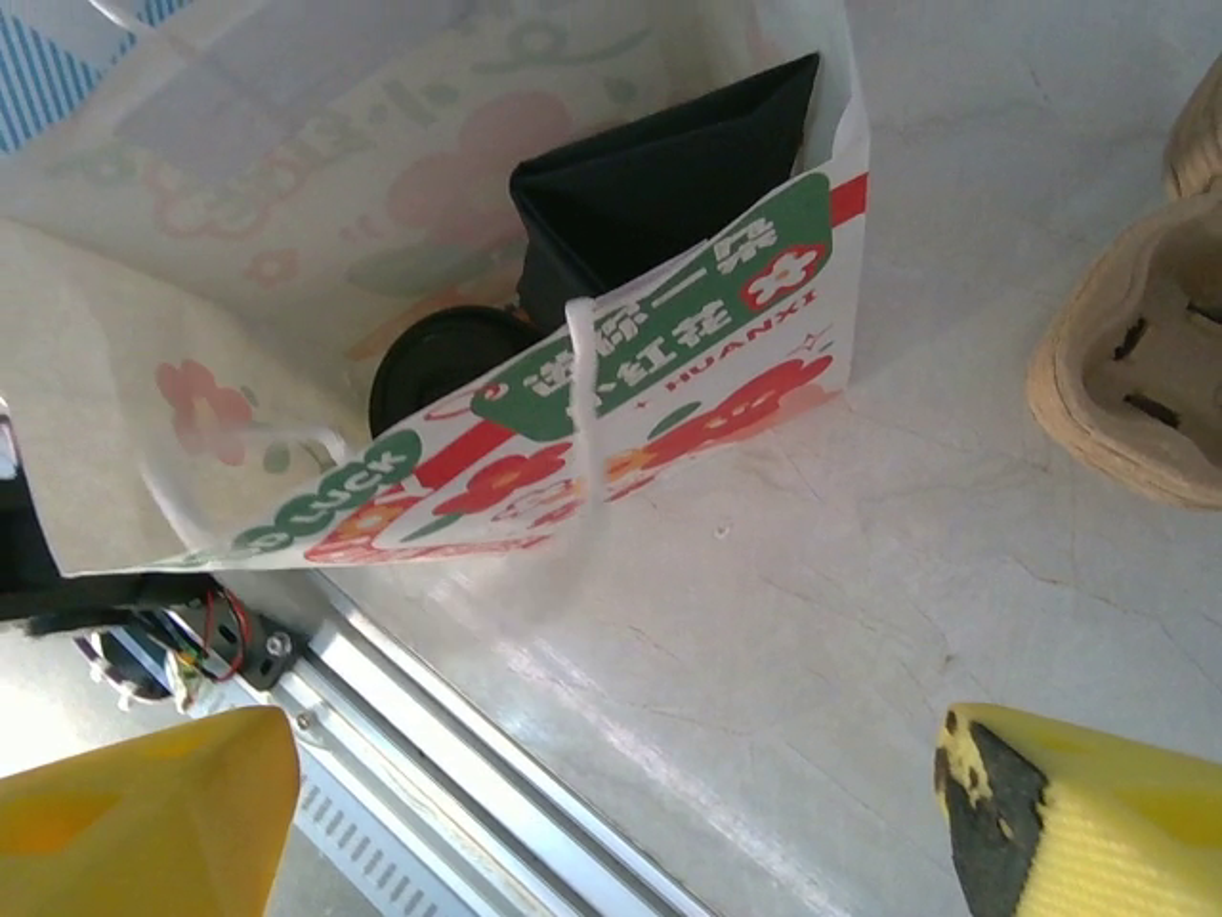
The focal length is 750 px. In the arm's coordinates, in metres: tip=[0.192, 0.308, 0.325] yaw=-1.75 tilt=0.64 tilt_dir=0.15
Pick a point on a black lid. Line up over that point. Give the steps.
Black lid: pixel (455, 344)
Going straight down, the gripper lands at: (749, 607)
Error right in the picture ≈ -0.114 m
Error up in the picture ≈ 0.118 m
Picture right, in the arm's axes = (cos(yaw), sin(yaw)) = (cos(-1.75), sin(-1.75)) = (-0.178, -0.984)
Picture up, in the arm's axes = (-sin(yaw), cos(yaw)) = (0.984, -0.178)
Move = error right · picture right + error up · picture up = -0.114 · (-0.178, -0.984) + 0.118 · (0.984, -0.178) = (0.136, 0.091) m
Goal = tip + move = (0.192, 0.308) + (0.136, 0.091) = (0.328, 0.399) m
Distance to move = √(0.136² + 0.091²) = 0.164 m
Already lined up (within 0.02 m)? 0.164 ≥ 0.02, so no
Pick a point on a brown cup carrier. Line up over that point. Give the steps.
Brown cup carrier: pixel (1127, 367)
Going straight down, the gripper lands at: (749, 607)
Error right in the picture ≈ 0.167 m
Error up in the picture ≈ 0.104 m
Picture right, in the arm's axes = (cos(yaw), sin(yaw)) = (cos(-1.75), sin(-1.75)) = (-0.178, -0.984)
Picture up, in the arm's axes = (-sin(yaw), cos(yaw)) = (0.984, -0.178)
Move = error right · picture right + error up · picture up = 0.167 · (-0.178, -0.984) + 0.104 · (0.984, -0.178) = (0.073, -0.183) m
Goal = tip + move = (0.192, 0.308) + (0.073, -0.183) = (0.265, 0.125) m
Distance to move = √(0.073² + (-0.183)²) = 0.197 m
Already lined up (within 0.02 m)? 0.197 ≥ 0.02, so no
